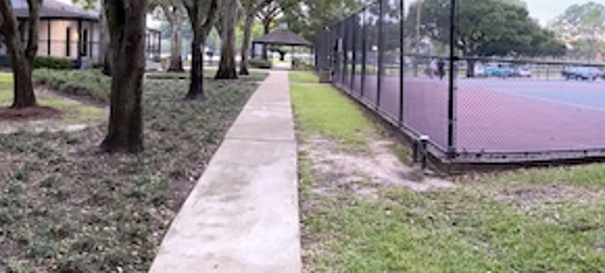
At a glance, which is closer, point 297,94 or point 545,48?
point 545,48

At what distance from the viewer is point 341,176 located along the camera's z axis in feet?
25.5

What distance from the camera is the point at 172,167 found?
25.7ft

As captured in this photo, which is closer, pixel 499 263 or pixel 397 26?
pixel 499 263

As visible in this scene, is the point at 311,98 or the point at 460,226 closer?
the point at 460,226

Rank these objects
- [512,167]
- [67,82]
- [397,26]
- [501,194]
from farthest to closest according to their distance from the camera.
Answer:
[67,82] > [397,26] > [512,167] > [501,194]

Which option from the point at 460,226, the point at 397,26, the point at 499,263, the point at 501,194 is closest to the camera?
the point at 499,263

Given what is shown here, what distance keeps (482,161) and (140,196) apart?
12.8 feet

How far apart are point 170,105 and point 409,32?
21.8ft

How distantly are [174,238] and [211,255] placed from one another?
20.1 inches

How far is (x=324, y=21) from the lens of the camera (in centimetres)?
5374

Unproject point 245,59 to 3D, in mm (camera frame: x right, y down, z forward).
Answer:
(-2947, -4003, 34344)

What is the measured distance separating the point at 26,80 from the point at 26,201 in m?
7.75

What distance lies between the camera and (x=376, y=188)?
278 inches

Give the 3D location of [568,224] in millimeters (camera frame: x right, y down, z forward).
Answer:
(2138, 696, 5447)

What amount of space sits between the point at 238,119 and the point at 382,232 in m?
7.90

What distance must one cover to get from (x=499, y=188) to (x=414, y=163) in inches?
66.8

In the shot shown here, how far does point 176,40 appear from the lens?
33082mm

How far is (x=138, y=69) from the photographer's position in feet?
28.3

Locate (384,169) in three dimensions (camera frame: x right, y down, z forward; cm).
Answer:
(99, 39, 813)

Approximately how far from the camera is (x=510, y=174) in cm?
757

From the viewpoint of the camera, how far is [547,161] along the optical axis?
793 centimetres

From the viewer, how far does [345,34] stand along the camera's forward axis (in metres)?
20.7
